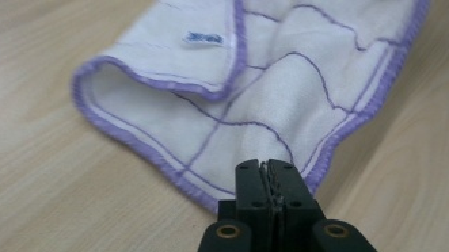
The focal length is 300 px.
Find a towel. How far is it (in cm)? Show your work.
Position in the image: (232, 81)
Edge pixels: (77, 105), (380, 105)
Size in the image = 380 - 77 = 303 px
Real size ≈ 17.6 cm
Distance from the camera = focal length · real size / size in the image = 300 · 17.6 / 303 = 17.4 cm
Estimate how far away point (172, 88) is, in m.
0.165
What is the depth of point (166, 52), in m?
0.184
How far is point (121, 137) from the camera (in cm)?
16.0
